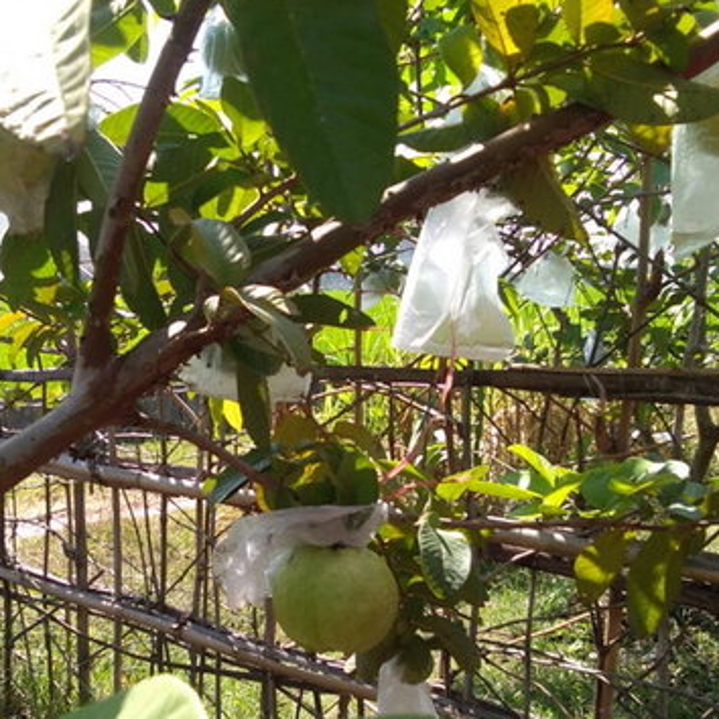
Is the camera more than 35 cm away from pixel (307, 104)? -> Yes.
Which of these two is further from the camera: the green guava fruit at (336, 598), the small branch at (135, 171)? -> The green guava fruit.
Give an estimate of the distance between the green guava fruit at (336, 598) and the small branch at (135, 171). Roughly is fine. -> 45 cm.
